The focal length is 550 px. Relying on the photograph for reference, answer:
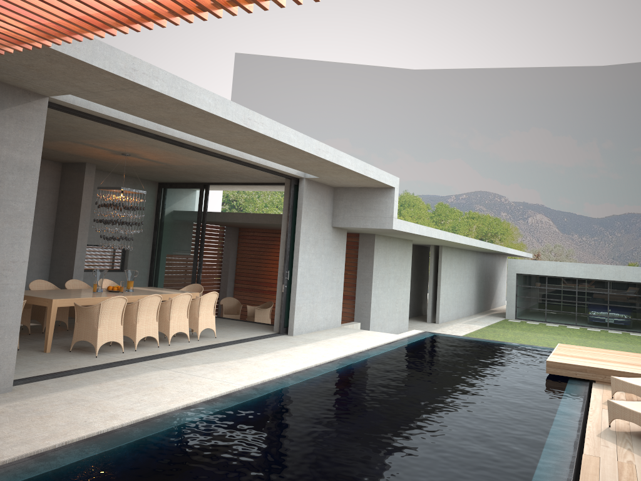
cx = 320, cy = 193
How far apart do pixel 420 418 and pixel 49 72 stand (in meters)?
5.25

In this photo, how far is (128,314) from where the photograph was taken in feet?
28.4

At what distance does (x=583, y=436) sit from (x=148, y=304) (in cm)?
631

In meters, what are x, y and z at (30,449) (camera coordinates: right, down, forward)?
(-2.31, 2.04, 4.41)

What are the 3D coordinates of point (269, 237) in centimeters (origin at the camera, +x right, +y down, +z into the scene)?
(-158, 133, 1716)

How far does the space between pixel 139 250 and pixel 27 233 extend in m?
8.04

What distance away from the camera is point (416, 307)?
23.4 meters

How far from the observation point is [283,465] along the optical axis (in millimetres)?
4463

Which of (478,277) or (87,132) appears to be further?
(478,277)

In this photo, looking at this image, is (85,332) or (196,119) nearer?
(196,119)

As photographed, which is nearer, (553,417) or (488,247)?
(553,417)

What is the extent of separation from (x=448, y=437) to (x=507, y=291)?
71.3 ft

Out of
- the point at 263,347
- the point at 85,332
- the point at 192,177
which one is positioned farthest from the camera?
the point at 192,177

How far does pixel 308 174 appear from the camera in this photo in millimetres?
11623

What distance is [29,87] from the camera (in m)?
6.00

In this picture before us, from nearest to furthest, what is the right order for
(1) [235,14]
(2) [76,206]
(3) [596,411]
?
(1) [235,14] < (3) [596,411] < (2) [76,206]

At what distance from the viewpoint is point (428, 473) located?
14.8 feet

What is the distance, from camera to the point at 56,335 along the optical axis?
936 centimetres

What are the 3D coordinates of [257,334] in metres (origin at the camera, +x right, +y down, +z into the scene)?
(-1.26, 2.80, 11.05)

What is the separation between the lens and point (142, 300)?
28.3 feet

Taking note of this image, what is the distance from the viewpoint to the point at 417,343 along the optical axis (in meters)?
11.5

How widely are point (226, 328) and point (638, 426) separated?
7.63 metres

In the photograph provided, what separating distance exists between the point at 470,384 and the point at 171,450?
4818mm
